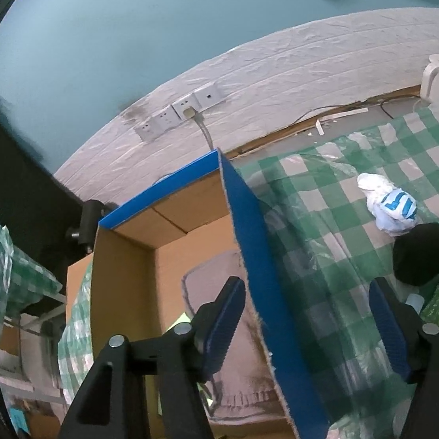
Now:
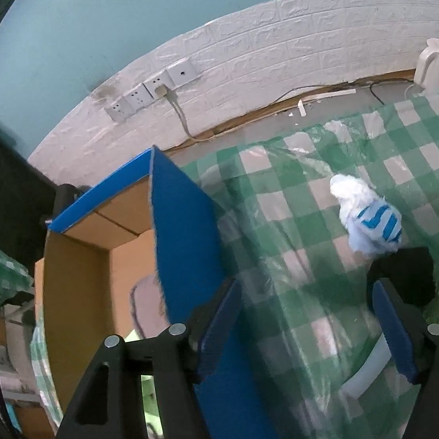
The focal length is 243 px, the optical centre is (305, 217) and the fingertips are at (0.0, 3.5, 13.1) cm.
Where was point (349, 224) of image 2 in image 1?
[375, 209]
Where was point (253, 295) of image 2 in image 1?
[300, 270]
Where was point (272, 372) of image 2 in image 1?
[318, 335]
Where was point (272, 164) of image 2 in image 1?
[308, 168]
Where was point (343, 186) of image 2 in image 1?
[368, 180]
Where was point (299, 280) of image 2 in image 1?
[338, 256]
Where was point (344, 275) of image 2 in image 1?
[374, 251]
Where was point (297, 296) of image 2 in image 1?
[337, 269]
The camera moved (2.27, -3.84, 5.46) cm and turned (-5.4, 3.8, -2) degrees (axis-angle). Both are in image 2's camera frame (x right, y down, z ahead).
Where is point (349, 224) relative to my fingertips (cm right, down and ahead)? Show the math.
Same point in image 1: (375, 209)
Lens distortion: small
Corrected for the turn = (375, 209) rotated by (5.4, -3.8, 2) degrees = (359, 188)
Shift in y = 188 - 224 = -36 px
Pixels from centre = 188 - 217 = -29 px
Depth = (focal length × move down - pixels from centre × move ahead) / shift = (243 × (-3.84) - (-29) × 5.46) / (-36) = (-933.12 - (-158.34)) / (-36) = -774.78 / (-36) = 21.5 cm
Right of the camera = (x - centre x) × depth / focal length = (349 - 305) × 21.5 / 243 = 3.9 cm
Down from the camera = (y - centre y) × depth / focal length = (224 - 217) × 21.5 / 243 = 0.6 cm
From the fingertips = (right, down, depth) - fingertips = (3.9, 0.6, 21.5) - (0.0, 3.5, 13.1) = (3.9, -2.9, 8.4) cm
Between the fingers? no
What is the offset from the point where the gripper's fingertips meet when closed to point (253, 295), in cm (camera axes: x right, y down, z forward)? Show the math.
Same point in image 1: (300, 270)
Lens distortion: small
Corrected for the turn = (300, 270) rotated by (5.4, -3.8, 2) degrees = (283, 246)
Shift in y = 246 - 295 = -49 px
Pixels from centre = 246 - 217 = 29 px
Depth = (focal length × move down - pixels from centre × move ahead) / shift = (243 × (-3.84) - 29 × 5.46) / (-49) = (-933.12 - 158.34) / (-49) = -1091.46 / (-49) = 22.3 cm
Right of the camera ≈ -5.0 cm
Down from the camera ≈ 7.5 cm
From the fingertips = (right, down, depth) - fingertips = (-5.0, 7.5, 22.3) - (0.0, 3.5, 13.1) = (-5.0, 4.0, 9.2) cm
Between the fingers? no
